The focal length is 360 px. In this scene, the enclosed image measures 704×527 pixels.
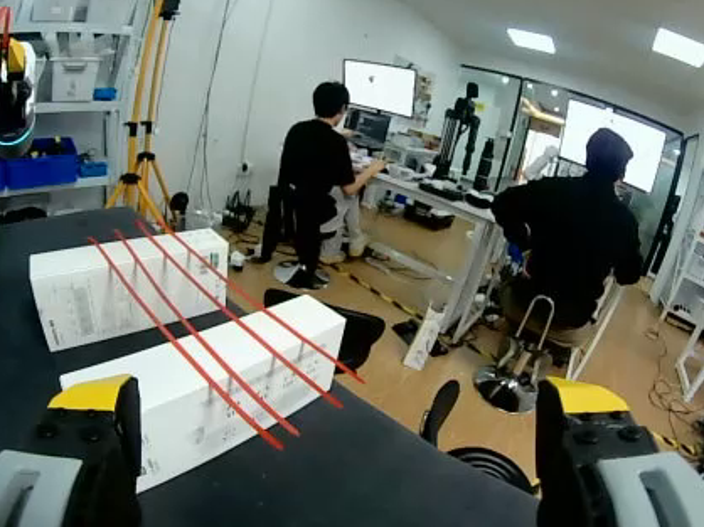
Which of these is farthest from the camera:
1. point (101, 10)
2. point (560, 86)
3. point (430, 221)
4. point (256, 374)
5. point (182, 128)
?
point (560, 86)

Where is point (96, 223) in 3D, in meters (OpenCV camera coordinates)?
(-0.572, -0.078, 0.644)

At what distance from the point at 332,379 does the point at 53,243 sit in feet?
1.98

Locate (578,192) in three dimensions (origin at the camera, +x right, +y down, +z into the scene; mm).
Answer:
(840, -240, 1099)

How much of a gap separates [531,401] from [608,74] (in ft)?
14.90

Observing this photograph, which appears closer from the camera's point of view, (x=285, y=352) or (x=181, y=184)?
(x=285, y=352)

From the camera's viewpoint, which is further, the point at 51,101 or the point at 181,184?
the point at 181,184

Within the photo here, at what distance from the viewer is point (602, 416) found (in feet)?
0.21

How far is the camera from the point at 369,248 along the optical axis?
262.8 centimetres

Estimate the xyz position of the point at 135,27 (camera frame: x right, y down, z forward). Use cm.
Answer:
(-115.3, -122.8, 131.1)

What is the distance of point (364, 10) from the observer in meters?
3.17

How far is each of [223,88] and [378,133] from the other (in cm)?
128.9

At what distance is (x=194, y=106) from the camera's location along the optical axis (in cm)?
231.0

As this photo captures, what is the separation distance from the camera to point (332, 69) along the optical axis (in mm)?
3247

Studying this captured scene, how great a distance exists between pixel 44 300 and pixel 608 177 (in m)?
1.55

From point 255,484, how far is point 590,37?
4.37 meters

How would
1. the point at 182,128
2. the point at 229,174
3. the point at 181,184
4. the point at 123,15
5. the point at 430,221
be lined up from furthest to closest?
the point at 430,221
the point at 229,174
the point at 181,184
the point at 182,128
the point at 123,15

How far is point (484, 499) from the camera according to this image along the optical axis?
29.7 cm

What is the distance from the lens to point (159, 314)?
428mm

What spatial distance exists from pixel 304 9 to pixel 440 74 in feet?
10.10

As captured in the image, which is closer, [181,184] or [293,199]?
[293,199]

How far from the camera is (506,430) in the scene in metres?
1.38

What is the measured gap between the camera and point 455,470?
33.2 centimetres
